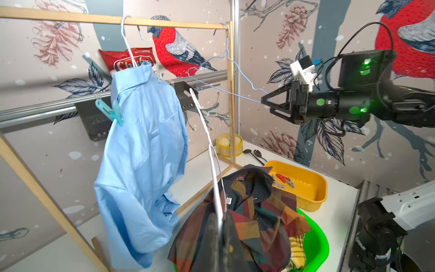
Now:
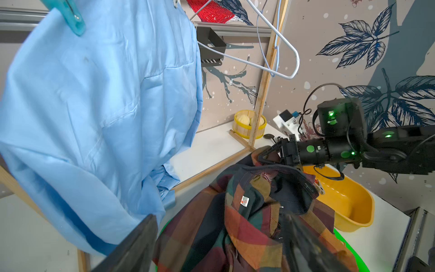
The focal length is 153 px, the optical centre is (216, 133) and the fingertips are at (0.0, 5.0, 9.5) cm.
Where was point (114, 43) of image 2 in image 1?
[135, 122]
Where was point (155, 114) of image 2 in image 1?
[156, 155]
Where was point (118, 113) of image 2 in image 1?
[140, 160]
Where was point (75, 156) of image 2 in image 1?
[127, 187]
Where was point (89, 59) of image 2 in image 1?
[126, 136]
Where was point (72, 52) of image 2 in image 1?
[120, 135]
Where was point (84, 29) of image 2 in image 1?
[123, 122]
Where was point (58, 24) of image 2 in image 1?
[116, 125]
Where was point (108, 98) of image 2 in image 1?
[134, 152]
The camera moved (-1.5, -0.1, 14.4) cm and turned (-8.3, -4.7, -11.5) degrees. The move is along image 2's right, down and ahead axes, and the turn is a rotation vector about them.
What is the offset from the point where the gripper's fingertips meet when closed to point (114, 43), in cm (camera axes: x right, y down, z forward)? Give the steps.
In image 1: (135, 122)
Lens distortion: small, but non-square pixels can throw off triangulation
Depth ≈ 16.8 cm
Right of the camera ≈ -11.2 cm
Down from the camera ≈ -9.2 cm
Offset = (right, down, depth) - fingertips = (-11.2, -9.2, 16.8) - (0.0, 5.0, 9.5) = (-11.2, -14.2, 7.3) cm
Between the fingers? no
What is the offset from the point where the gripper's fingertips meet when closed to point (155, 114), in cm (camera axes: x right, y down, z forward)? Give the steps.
In image 1: (156, 155)
Lens distortion: small, but non-square pixels can throw off triangulation
Depth ≈ 31.5 cm
Right of the camera ≈ -12.6 cm
Down from the camera ≈ -3.6 cm
Offset = (right, down, depth) - fingertips = (-12.6, -3.6, 31.5) - (0.0, 5.0, 9.5) = (-12.6, -8.6, 22.0) cm
Between the fingers? no
